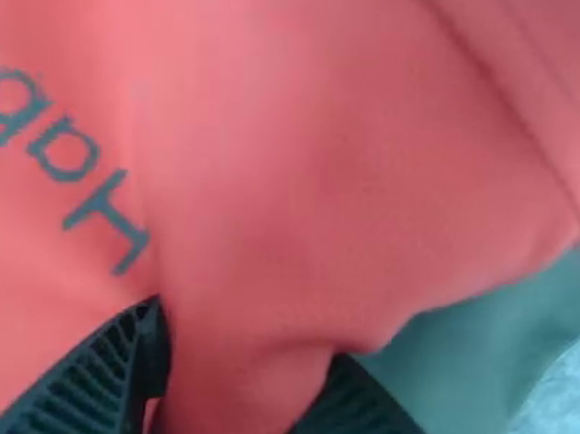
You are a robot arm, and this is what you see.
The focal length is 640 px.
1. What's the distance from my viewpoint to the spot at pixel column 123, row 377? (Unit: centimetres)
It's 10.9 centimetres away.
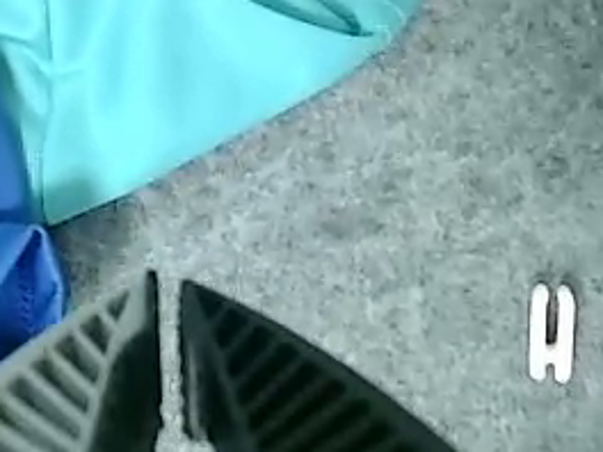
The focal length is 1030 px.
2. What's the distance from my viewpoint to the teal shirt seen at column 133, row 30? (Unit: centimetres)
It's 23.5 centimetres away.
